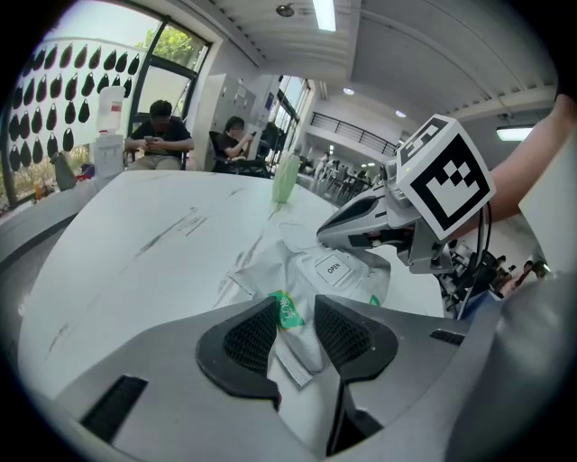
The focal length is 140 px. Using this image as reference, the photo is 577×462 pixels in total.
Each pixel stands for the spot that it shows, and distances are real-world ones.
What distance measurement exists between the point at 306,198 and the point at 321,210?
0.347ft

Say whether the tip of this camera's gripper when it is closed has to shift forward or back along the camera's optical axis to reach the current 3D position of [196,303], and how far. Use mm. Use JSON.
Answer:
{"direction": "back", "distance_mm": 19}

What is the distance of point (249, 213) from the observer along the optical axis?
0.263 metres

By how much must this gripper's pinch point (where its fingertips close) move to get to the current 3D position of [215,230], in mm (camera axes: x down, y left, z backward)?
(-52, 119, -73)

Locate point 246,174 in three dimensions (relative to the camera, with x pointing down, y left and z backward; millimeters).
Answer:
(-726, 602, -1669)

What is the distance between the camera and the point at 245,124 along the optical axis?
213.9 centimetres

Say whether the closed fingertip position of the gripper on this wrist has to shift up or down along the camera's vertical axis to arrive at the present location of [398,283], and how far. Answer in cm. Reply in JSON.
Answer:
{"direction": "down", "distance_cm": 4.6}

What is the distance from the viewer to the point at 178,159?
1.070 metres

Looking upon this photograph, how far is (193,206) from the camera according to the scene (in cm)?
21.3

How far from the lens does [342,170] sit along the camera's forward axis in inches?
135.06

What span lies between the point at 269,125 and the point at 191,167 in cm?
280.9

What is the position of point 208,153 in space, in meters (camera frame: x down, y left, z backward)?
(-1.170, 1.287, -1.745)

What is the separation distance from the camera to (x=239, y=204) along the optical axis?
0.926ft

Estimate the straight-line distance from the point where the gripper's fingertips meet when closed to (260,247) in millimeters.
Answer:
99

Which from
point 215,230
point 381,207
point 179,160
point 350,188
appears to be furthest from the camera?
point 350,188

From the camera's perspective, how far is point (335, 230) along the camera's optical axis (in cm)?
16.4

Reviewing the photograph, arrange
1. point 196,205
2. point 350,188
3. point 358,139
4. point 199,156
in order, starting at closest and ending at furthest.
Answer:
point 196,205
point 199,156
point 350,188
point 358,139

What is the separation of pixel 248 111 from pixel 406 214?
303.0 centimetres

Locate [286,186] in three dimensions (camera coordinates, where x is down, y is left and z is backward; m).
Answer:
(-0.112, 0.016, -0.341)

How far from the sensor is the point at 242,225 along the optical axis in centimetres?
21.9

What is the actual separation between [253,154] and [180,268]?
331.0cm

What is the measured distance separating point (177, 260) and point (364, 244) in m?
0.203

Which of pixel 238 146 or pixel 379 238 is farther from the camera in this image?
pixel 238 146

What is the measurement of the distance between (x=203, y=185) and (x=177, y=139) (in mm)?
1347

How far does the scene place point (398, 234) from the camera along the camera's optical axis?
0.121 metres

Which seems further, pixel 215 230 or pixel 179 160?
pixel 179 160

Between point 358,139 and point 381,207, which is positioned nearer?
point 381,207
